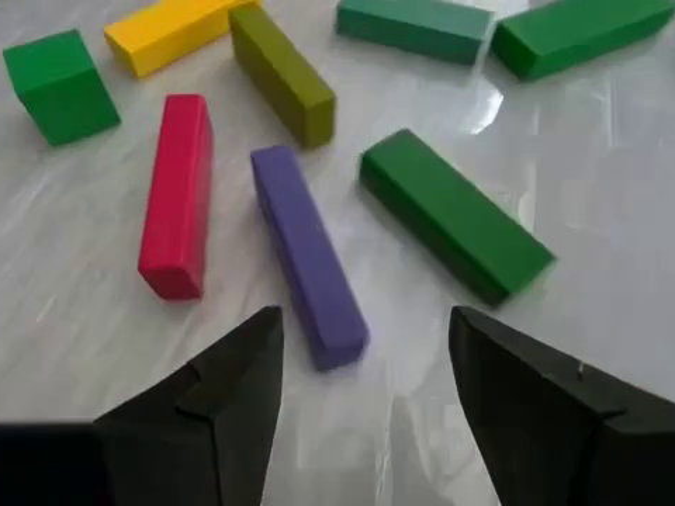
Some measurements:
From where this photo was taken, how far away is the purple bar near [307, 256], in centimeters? 14.4 centimeters
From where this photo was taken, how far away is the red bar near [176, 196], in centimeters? 15.4 centimeters
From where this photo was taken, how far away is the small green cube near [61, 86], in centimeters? 18.1 centimeters
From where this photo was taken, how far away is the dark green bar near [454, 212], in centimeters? 16.2 centimeters
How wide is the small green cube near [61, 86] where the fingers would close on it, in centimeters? 3.1 centimeters
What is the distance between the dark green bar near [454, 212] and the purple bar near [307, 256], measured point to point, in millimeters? 56 millimeters
